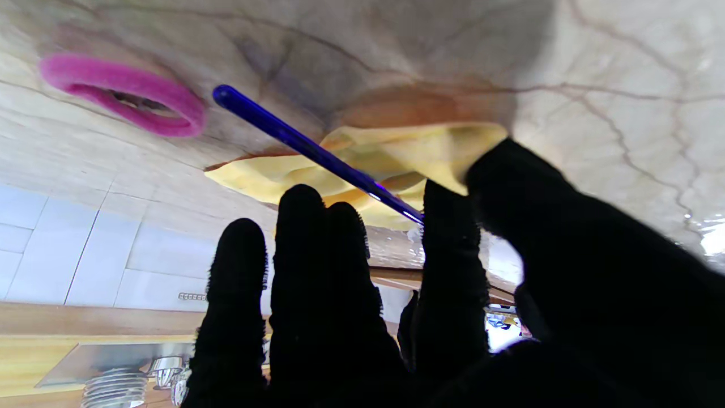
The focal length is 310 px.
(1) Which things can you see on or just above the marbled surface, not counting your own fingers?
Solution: Pink fuzzy loop, blue stick, yellow cloth
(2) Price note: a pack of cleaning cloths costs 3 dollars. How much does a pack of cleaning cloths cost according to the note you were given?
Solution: A pack of cleaning cloths costs 3 dollars.
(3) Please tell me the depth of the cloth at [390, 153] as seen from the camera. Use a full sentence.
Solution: The camera sees the cloth at [390, 153] at a depth of 0.104 m.
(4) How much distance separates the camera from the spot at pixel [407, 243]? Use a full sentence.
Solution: The depth at the spot at pixel [407, 243] is 0.264 m.
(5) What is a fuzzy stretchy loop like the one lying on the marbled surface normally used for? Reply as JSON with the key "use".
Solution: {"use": "tying back hair"}
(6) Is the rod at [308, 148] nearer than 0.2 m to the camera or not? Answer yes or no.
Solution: Yes.
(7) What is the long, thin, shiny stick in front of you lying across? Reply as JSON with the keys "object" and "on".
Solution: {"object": "blue stick", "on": "yellow cloth"}
